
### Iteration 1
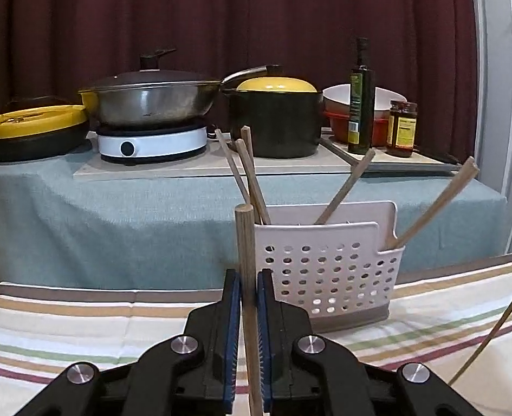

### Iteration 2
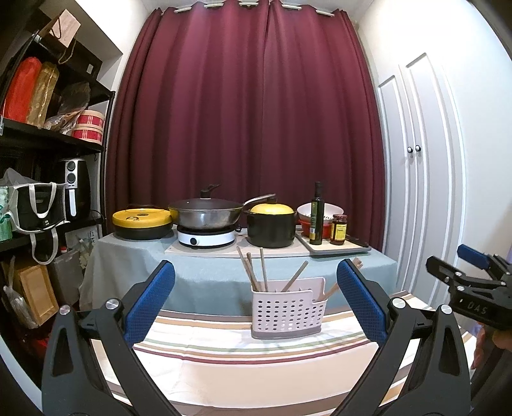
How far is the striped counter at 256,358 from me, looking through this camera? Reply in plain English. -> Measured from the camera, the striped counter at 256,358 is 0.347 metres away.
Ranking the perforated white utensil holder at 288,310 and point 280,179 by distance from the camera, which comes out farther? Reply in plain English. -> Seen from the camera, of the perforated white utensil holder at 288,310 and point 280,179 the further one is point 280,179.
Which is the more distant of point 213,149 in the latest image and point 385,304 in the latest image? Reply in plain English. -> Of point 213,149 in the latest image and point 385,304 in the latest image, the camera is farther from point 213,149 in the latest image.
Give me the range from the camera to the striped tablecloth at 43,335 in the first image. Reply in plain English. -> The range from the camera to the striped tablecloth at 43,335 in the first image is 0.343 metres.
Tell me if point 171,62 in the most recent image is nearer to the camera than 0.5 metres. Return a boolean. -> False
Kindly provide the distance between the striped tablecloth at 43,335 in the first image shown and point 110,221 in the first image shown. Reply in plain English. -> Going straight from the striped tablecloth at 43,335 in the first image shown to point 110,221 in the first image shown covers 0.247 metres.
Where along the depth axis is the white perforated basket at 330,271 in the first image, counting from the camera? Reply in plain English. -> The camera's distance to the white perforated basket at 330,271 in the first image comes out to 0.361 metres.
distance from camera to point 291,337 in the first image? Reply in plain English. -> In camera coordinates, point 291,337 in the first image has a depth of 0.088 metres.
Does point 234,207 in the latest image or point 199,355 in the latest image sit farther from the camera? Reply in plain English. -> Of point 234,207 in the latest image and point 199,355 in the latest image, the more remote from the camera is point 234,207 in the latest image.
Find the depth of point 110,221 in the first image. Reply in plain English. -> The range from the camera to point 110,221 in the first image is 0.545 metres.
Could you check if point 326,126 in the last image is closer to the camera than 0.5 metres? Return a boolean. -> False
